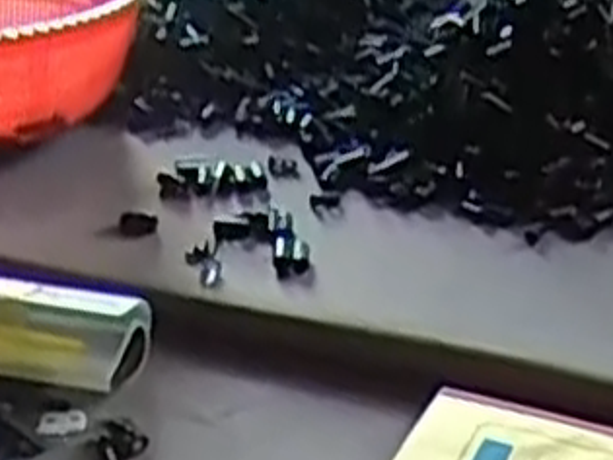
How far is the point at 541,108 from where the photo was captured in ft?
2.438

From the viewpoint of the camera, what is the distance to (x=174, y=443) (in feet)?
1.824

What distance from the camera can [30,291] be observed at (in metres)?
0.598

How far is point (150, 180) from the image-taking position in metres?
0.740

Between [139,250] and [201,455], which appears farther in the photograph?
[139,250]

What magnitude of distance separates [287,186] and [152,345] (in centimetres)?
16.6

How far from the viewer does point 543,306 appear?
24.84 inches

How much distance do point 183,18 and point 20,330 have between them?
32.8 cm

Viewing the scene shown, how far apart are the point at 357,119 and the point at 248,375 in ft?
0.769

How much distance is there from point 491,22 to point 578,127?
0.105 meters

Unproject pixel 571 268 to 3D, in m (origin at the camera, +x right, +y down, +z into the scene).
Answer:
(0.137, 0.020, 0.662)

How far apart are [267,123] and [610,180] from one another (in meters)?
0.224

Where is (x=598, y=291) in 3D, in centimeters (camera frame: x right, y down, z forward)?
(14.6, 3.1, 63.9)

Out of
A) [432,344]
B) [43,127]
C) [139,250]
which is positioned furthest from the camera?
[43,127]

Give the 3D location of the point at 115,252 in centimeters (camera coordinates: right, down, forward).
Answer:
(-9.5, 1.2, 67.8)

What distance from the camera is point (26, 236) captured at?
2.231 feet

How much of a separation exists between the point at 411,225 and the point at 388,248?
28 mm

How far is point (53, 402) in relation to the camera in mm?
578

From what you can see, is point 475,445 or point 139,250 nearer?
point 475,445

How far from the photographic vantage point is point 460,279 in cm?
65.4

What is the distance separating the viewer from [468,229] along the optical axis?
0.695 m

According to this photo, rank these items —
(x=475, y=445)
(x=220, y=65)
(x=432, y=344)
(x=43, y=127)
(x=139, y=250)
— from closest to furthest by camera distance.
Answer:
(x=475, y=445) < (x=432, y=344) < (x=139, y=250) < (x=43, y=127) < (x=220, y=65)

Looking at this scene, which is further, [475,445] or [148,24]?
[148,24]
